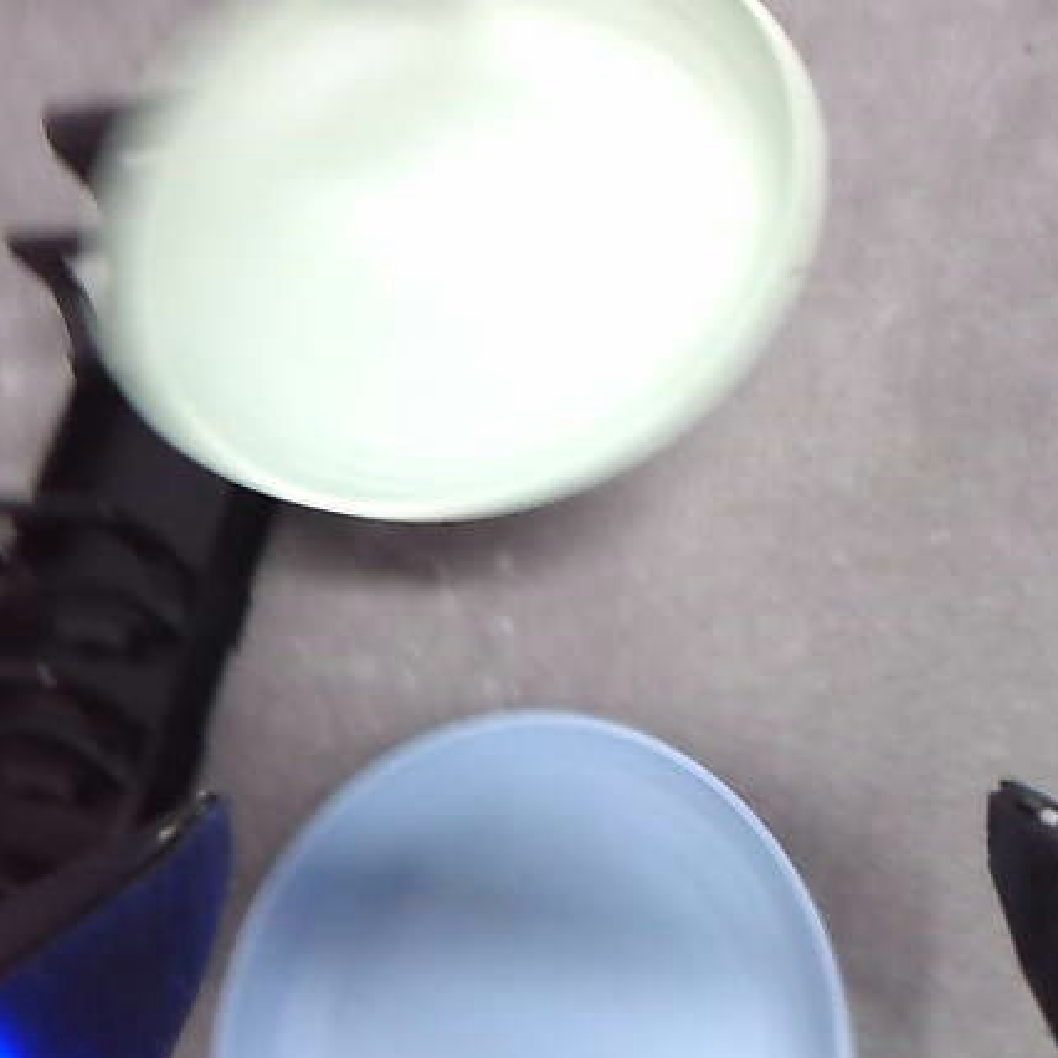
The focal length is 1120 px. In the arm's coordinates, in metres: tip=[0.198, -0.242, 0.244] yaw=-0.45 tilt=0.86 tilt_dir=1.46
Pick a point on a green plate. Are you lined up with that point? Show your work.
Green plate: at (448, 237)
Spot straight below the gripper: (899, 1006)
Error right in the image ≈ -0.107 m
Error up in the image ≈ 0.237 m
Image right, in the arm's axes = (cos(yaw), sin(yaw)) = (cos(-0.45), sin(-0.45)) = (0.900, -0.435)
Image up, in the arm's axes = (-sin(yaw), cos(yaw)) = (0.435, 0.900)
Move = error right × image right + error up × image up = -0.107 × (0.900, -0.435) + 0.237 × (0.435, 0.900) = (0.007, 0.260) m
Target = tip + move = (0.198, -0.242) + (0.007, 0.260) = (0.205, 0.018) m
Distance to move = √(0.007² + 0.260²) = 0.260 m
Lined up (within 0.02 m)? 0.260 ≥ 0.02, so no
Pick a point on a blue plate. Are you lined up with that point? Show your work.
Blue plate: at (530, 969)
Spot straight below the gripper: (899, 1006)
Error right in the image ≈ -0.113 m
Error up in the image ≈ 0.014 m
Image right, in the arm's axes = (cos(yaw), sin(yaw)) = (cos(-0.45), sin(-0.45)) = (0.900, -0.435)
Image up, in the arm's axes = (-sin(yaw), cos(yaw)) = (0.435, 0.900)
Move = error right × image right + error up × image up = -0.113 × (0.900, -0.435) + 0.014 × (0.435, 0.900) = (-0.096, 0.062) m
Target = tip + move = (0.198, -0.242) + (-0.096, 0.062) = (0.102, -0.180) m
Distance to move = √((-0.096)² + 0.062²) = 0.114 m
Lined up (within 0.02 m)? 0.114 ≥ 0.02, so no
